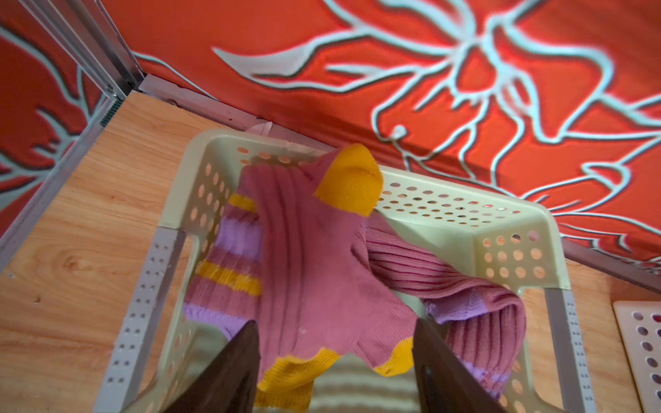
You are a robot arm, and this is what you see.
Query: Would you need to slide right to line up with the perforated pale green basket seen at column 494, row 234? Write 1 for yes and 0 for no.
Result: 1
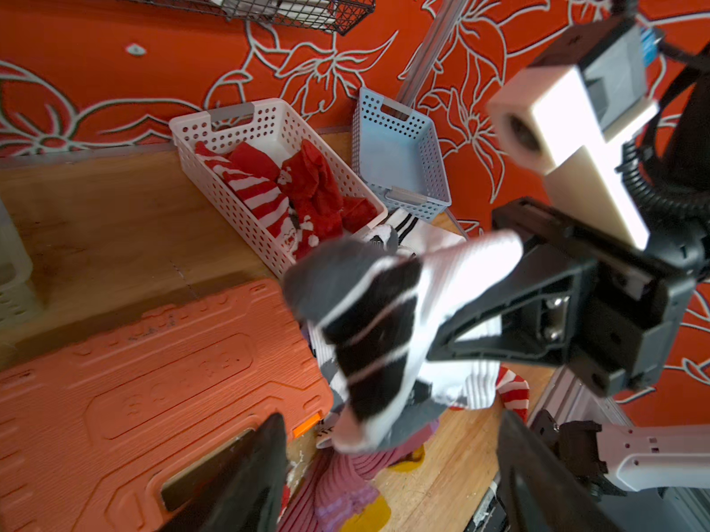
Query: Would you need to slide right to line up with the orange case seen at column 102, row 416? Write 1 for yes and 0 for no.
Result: 0
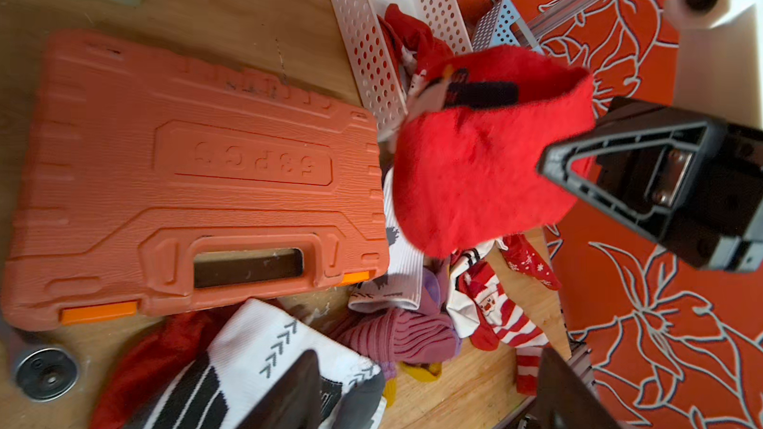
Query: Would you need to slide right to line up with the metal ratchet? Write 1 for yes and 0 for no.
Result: 0
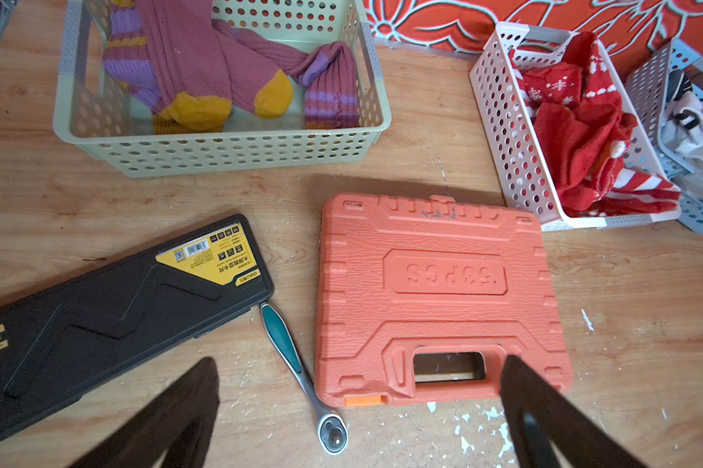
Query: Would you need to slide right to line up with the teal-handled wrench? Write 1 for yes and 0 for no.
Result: 0
